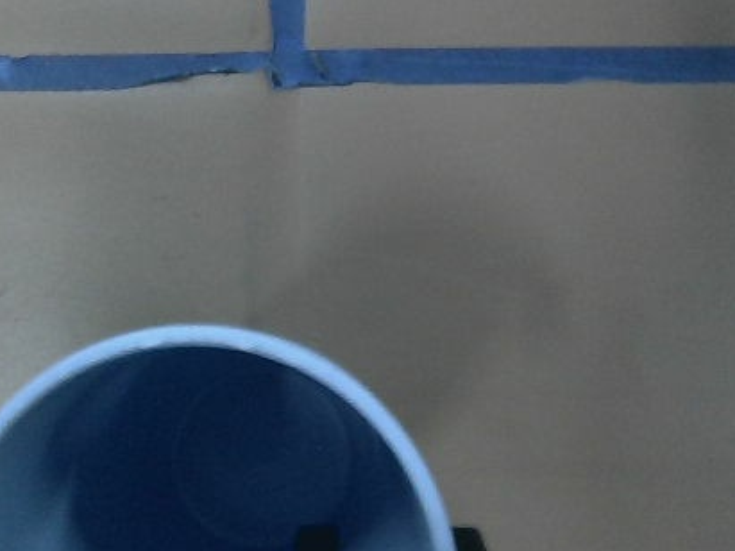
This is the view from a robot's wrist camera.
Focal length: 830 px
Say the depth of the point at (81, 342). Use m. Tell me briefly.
Somewhere near 0.224m.
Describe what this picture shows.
A close view looks down into a blue cup with a light rim, over a plain grayish-brown surface marked with strips of blue tape.
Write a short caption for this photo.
Blue cup above a taped surface
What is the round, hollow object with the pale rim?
A blue cup
